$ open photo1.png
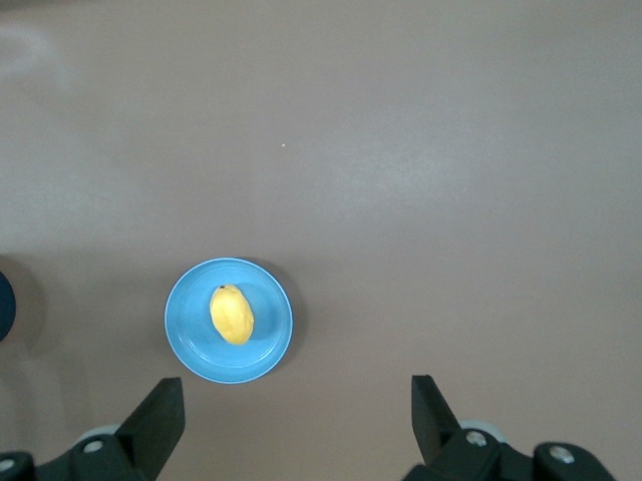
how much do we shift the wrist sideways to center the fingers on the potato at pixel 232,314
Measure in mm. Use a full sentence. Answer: The side-to-side move that centers the gripper on the potato at pixel 232,314 is 114 mm to the left.
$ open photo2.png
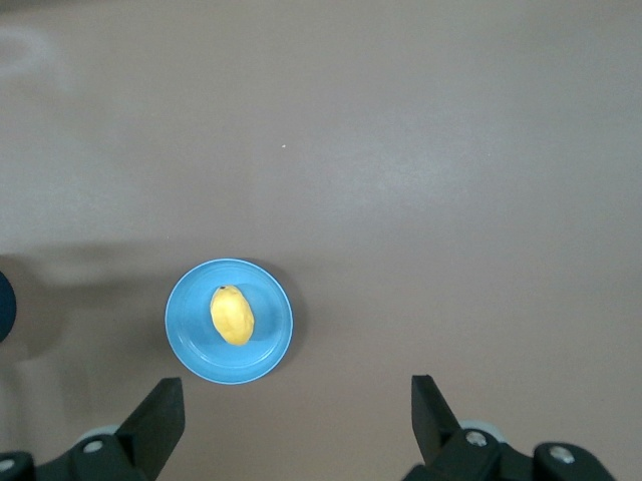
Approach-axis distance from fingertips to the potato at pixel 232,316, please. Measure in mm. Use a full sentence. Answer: The fingertips would come level with the potato at pixel 232,316 after a forward move of 376 mm.
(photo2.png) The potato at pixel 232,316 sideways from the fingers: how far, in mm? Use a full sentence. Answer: To be in line with the potato at pixel 232,316, the fingertips should slide 114 mm to the left.
